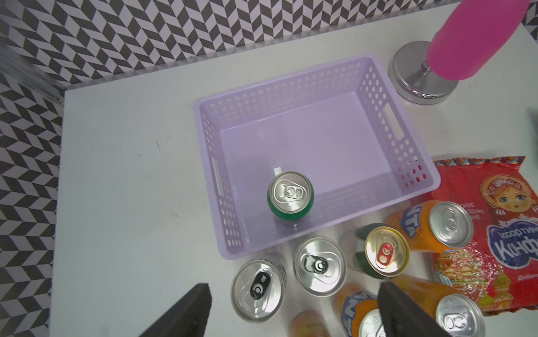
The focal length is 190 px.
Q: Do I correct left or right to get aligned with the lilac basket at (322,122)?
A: Right.
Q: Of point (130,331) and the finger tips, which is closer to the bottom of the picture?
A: Point (130,331).
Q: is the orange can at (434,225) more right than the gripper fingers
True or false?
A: True.
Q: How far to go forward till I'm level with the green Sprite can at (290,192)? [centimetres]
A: 15.1 cm.
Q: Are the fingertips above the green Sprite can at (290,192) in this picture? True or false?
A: False.
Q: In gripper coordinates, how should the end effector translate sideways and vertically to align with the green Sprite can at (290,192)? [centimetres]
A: Right 1.0 cm and down 3.9 cm.
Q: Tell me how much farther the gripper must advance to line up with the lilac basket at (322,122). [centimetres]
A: 34.8 cm.
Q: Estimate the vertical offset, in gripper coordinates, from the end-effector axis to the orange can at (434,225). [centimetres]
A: Down 6.6 cm.
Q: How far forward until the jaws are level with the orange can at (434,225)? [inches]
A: 4.9 in.
